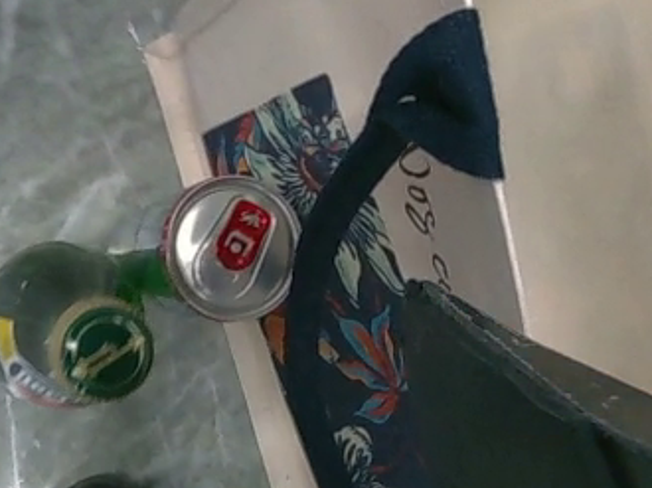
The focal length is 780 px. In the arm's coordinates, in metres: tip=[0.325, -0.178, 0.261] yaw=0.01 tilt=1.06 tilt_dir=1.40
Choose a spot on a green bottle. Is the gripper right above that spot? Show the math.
Green bottle: at (68, 336)
Going straight down, the gripper lands at: (122, 300)
Gap right in the image ~ -0.015 m
Gap up in the image ~ -0.010 m
Image right, in the arm's axes = (cos(yaw), sin(yaw)) = (cos(0.01), sin(0.01)) = (1.000, 0.010)
Image up, in the arm's axes = (-sin(yaw), cos(yaw)) = (-0.010, 1.000)
Move = gap right * image right + gap up * image up = -0.015 * (1.000, 0.010) + (-0.010) * (-0.010, 1.000) = (-0.015, -0.010) m
New position = tip + move = (0.325, -0.178) + (-0.015, -0.010) = (0.310, -0.188) m
Distance to move = sqrt((-0.015)**2 + (-0.010)**2) = 0.018 m
Lined up (within 0.02 m)? 0.018 < 0.02, so yes
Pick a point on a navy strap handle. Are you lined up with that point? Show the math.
Navy strap handle: at (433, 103)
Going straight down, the gripper lands at: (122, 300)
Gap right in the image ~ 0.055 m
Gap up in the image ~ 0.042 m
Image right, in the arm's axes = (cos(yaw), sin(yaw)) = (cos(0.01), sin(0.01)) = (1.000, 0.010)
Image up, in the arm's axes = (-sin(yaw), cos(yaw)) = (-0.010, 1.000)
Move = gap right * image right + gap up * image up = 0.055 * (1.000, 0.010) + 0.042 * (-0.010, 1.000) = (0.055, 0.043) m
New position = tip + move = (0.325, -0.178) + (0.055, 0.043) = (0.380, -0.135) m
Distance to move = sqrt(0.055**2 + 0.043**2) = 0.070 m
Lined up (within 0.02 m)? 0.070 >= 0.02, so no
